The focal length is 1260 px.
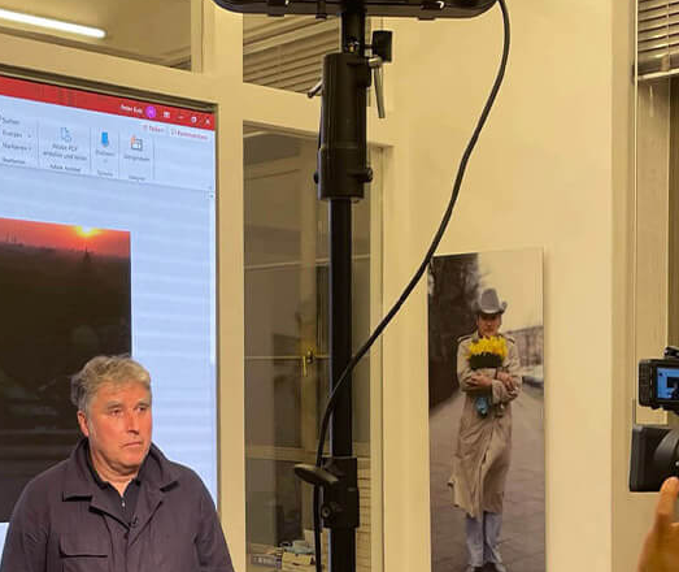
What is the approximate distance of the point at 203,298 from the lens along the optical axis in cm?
456

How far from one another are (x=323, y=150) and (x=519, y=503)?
3.55m

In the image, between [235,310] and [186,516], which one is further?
[235,310]

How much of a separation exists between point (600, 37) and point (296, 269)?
1.40 metres

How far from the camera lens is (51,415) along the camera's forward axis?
4137 millimetres

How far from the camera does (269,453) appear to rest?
4.79 metres

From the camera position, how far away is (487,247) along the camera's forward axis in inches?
194

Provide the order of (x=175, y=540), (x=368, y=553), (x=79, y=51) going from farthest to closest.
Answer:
1. (x=368, y=553)
2. (x=79, y=51)
3. (x=175, y=540)

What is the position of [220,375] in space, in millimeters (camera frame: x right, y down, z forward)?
(-435, 324, 4568)

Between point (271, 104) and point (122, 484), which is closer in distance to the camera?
point (122, 484)

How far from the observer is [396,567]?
5.15 m

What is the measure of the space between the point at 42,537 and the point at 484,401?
249 cm

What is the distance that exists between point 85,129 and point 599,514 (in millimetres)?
2218

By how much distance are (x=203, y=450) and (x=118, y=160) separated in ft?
3.47

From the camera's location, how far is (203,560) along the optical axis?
9.35 ft

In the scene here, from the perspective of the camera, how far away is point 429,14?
4.68ft

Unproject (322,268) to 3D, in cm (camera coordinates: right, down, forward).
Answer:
(-7, -7, 506)

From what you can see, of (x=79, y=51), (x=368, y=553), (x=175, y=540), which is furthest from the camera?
(x=368, y=553)

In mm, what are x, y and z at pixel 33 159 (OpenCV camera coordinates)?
(-1005, -412, 4173)

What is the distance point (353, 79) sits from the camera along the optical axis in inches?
53.0

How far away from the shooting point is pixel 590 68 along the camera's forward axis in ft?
15.1

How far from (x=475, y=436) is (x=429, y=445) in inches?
10.8

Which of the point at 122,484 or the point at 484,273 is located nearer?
the point at 122,484
